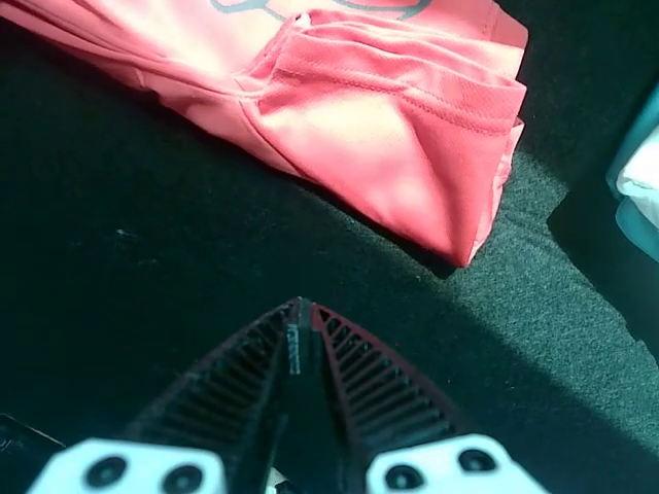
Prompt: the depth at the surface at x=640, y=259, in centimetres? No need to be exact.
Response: roughly 27 cm

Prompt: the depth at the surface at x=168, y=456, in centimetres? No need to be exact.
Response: roughly 7 cm

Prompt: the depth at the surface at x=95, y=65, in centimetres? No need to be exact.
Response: roughly 23 cm

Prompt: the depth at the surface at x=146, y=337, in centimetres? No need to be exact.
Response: roughly 27 cm

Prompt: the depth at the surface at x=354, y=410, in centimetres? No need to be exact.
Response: roughly 9 cm

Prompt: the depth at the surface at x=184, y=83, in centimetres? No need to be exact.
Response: roughly 22 cm

